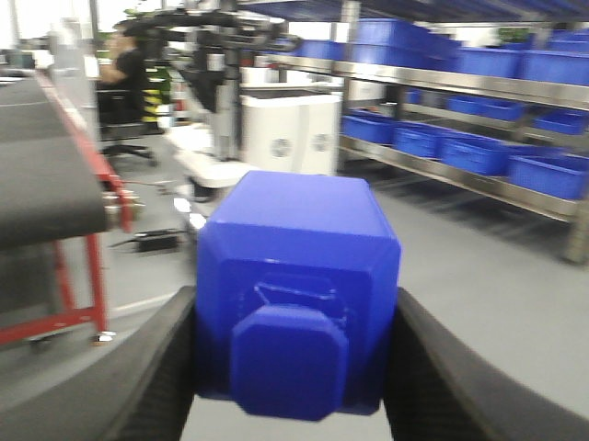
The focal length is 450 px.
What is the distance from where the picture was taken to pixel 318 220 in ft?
0.374

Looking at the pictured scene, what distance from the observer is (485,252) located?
258.1 cm

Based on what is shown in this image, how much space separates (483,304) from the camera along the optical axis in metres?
2.061

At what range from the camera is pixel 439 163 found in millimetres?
2937

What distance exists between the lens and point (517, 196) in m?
2.527

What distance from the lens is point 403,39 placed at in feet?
10.410

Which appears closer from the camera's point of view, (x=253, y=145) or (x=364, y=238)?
(x=364, y=238)

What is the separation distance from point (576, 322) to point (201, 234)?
2254 mm

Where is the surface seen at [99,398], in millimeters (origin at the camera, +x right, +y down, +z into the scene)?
(-30, 30, 71)

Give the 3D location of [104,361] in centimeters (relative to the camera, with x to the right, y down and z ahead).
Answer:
(-3.6, 2.9, 8.7)

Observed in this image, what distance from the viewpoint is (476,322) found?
6.347ft

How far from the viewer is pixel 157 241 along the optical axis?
8.183ft

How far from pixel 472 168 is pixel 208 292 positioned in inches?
112.78

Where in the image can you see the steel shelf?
(461,88)

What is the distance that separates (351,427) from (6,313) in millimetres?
1440

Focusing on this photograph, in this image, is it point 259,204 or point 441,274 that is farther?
point 441,274

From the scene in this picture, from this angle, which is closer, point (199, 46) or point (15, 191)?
point (15, 191)

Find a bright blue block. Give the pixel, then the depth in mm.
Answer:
(299, 257), 102 mm

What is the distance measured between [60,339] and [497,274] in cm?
201.6
